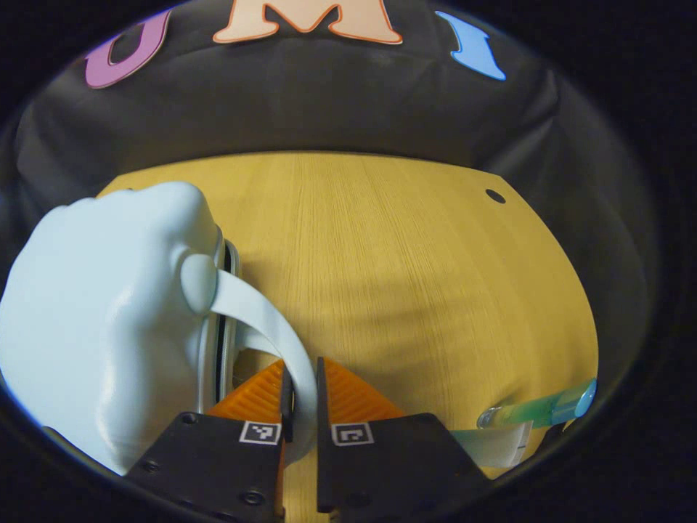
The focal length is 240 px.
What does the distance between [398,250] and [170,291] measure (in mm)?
243

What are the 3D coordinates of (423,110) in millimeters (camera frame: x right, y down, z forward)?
(175, -354, 371)

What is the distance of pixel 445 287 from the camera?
251mm

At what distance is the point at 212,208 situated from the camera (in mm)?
289

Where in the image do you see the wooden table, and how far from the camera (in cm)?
[396, 254], 27.3 cm

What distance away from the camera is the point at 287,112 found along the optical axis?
0.351 m

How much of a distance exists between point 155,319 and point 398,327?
0.197m

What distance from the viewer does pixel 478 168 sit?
51.0 centimetres

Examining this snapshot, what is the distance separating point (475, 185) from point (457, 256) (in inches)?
10.93

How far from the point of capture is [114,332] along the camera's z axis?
0.056 meters

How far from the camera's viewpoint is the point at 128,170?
0.342 meters

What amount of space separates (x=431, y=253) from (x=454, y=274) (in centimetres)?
4.3

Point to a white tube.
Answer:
(494,444)

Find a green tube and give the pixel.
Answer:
(541,410)

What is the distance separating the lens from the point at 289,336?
0.382 ft

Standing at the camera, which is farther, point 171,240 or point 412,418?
point 171,240

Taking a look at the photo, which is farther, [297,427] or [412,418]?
[297,427]

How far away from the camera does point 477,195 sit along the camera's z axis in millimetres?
408

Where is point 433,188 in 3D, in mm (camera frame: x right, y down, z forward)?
(160, -150, 391)

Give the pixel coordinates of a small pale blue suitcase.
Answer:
[98,327]

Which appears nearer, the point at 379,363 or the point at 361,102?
the point at 379,363
